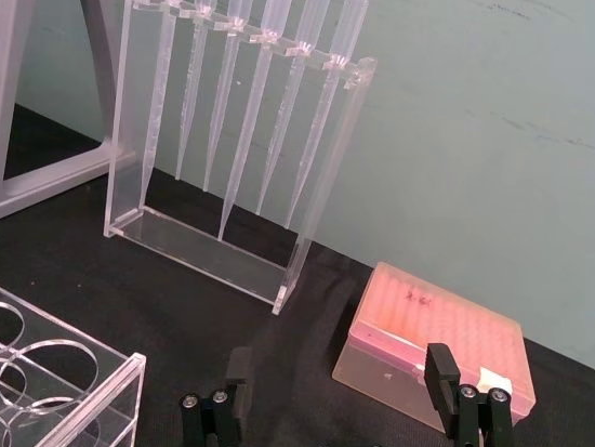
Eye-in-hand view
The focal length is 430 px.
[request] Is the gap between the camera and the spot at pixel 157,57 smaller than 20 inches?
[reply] yep
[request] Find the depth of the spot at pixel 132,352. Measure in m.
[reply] 0.263
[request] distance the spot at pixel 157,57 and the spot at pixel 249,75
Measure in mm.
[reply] 441
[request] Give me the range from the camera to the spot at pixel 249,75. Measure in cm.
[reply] 71.1
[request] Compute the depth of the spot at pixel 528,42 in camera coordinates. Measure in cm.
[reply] 54.0
